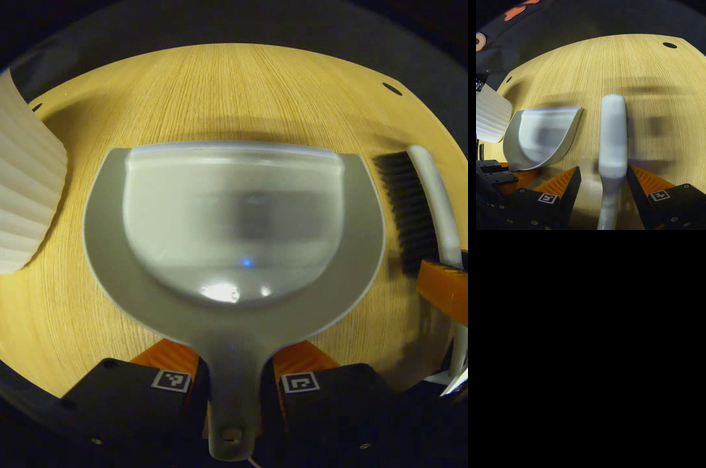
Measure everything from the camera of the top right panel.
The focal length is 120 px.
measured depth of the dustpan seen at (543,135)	8.5 inches
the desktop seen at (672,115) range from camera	6.0 inches
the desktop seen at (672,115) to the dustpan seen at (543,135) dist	9.8 inches
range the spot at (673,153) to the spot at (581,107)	7.3 inches
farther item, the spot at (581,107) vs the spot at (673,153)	The spot at (581,107)
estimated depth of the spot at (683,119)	5.5 inches
